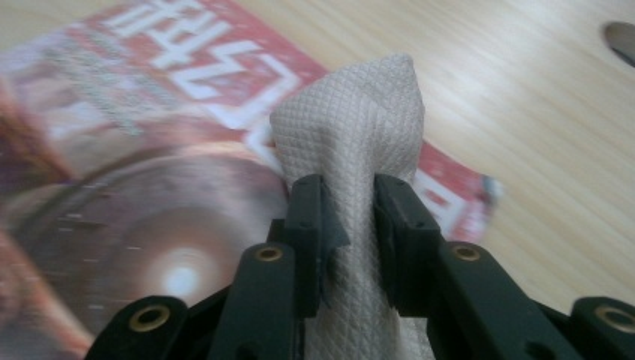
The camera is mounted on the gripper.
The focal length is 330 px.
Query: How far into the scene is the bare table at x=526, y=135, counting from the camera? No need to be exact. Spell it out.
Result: Sixteen centimetres.
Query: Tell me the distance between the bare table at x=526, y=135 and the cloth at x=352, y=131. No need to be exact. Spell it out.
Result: Eleven centimetres.
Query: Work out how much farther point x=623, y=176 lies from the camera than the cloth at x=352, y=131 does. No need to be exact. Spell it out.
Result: Six centimetres.
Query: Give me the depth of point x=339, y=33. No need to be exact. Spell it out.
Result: Seventeen centimetres.
